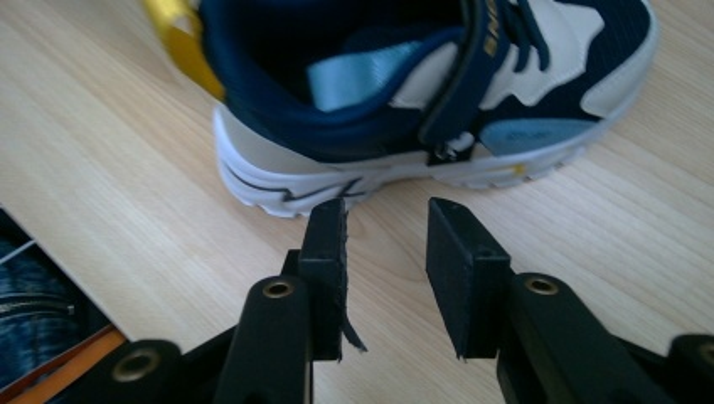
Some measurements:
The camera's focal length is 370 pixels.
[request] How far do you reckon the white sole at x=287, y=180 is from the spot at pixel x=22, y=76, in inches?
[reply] 8.4 inches
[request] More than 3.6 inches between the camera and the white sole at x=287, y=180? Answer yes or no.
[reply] yes
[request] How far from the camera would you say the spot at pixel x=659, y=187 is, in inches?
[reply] 7.5 inches
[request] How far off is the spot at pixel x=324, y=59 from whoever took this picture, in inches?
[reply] 5.9 inches
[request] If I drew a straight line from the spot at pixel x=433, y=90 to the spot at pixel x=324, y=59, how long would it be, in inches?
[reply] 2.1 inches
